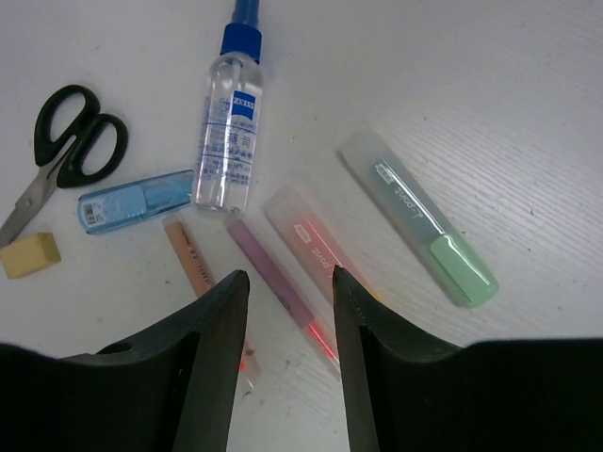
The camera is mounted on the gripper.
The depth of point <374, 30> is 0.217 m.
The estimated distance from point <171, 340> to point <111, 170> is 0.198 m.
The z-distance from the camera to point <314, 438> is 0.231 m.
